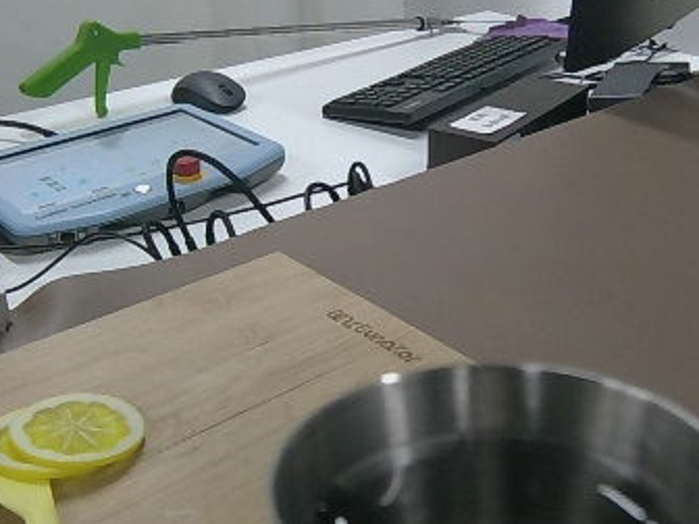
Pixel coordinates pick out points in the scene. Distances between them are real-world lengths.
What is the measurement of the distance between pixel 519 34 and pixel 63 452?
1.282 m

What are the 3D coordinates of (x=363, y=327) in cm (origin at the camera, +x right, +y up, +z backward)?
(0.8, -3.6, -53.3)

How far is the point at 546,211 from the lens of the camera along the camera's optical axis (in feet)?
2.330

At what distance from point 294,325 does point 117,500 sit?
15.5cm

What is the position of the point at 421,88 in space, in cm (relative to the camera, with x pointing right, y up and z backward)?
(9.3, 22.6, -124.6)

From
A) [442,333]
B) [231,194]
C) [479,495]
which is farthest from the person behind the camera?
[231,194]

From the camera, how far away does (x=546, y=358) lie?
531 mm

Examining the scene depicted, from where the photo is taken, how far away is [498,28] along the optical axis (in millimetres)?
1621

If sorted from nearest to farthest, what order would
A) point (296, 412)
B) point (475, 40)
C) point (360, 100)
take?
point (296, 412) → point (360, 100) → point (475, 40)

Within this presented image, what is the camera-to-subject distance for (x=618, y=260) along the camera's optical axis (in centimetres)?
63.5

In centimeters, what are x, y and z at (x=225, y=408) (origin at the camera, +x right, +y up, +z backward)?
(-5.9, -7.0, -46.9)

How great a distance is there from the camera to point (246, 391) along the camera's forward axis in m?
0.481

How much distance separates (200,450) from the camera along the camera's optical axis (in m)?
0.441

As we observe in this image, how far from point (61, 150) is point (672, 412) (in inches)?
36.17

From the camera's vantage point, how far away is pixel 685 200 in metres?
0.721

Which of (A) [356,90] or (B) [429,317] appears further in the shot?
(A) [356,90]

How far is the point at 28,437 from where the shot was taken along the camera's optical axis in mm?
430

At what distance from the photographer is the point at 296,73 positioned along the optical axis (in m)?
1.408

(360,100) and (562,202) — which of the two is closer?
(562,202)

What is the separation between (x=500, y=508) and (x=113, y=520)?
0.711 feet

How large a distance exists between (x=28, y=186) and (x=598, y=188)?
558mm

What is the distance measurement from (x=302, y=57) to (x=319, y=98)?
21.9 centimetres

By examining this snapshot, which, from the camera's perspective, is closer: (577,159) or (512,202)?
(512,202)
